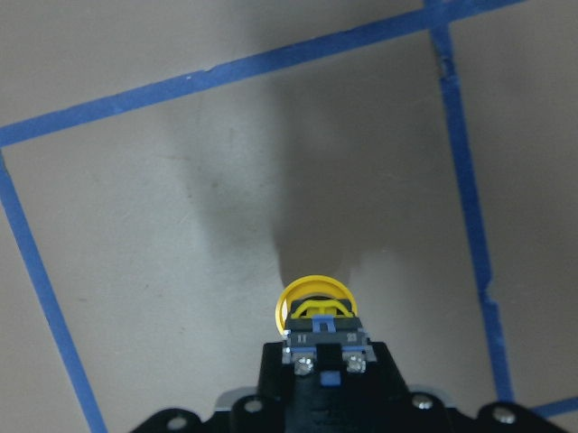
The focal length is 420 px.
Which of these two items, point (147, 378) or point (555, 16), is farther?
point (147, 378)

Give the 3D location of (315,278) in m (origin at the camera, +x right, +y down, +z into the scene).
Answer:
(0.011, 0.029, 0.199)

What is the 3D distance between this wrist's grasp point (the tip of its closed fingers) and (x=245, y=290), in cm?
8.9

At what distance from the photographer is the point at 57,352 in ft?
0.798

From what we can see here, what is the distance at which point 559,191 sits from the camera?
0.232 m

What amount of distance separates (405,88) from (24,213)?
216 mm

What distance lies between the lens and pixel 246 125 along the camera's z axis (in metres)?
0.222

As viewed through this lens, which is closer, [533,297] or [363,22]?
[363,22]

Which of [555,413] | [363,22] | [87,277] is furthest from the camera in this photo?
[555,413]

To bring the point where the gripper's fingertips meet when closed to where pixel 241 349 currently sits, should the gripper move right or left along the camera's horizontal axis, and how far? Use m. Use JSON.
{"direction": "left", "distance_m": 0.042}

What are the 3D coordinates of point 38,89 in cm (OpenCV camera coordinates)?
(-13.1, -6.7, 21.6)

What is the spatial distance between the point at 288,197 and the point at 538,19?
158 millimetres

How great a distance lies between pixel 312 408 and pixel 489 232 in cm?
15.9

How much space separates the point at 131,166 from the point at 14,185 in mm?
64

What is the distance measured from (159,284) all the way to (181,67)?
0.119 metres

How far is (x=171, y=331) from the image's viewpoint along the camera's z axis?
0.242 meters

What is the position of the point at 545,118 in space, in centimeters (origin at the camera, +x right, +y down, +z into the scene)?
(13.6, -5.3, 22.4)

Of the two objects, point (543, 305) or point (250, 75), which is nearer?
point (250, 75)

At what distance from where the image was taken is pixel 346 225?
0.764 feet

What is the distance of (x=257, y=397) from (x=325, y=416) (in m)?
0.023

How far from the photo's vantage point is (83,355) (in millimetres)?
244

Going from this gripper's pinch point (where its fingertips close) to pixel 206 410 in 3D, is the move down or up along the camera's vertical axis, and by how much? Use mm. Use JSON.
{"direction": "down", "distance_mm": 59}

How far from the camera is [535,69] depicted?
0.219m

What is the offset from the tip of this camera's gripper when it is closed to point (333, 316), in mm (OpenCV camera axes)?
(4, -19, 3)

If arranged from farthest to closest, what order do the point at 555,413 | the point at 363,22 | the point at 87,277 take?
the point at 555,413 → the point at 87,277 → the point at 363,22

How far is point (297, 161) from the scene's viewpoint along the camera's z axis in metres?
0.226

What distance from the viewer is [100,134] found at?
221 mm
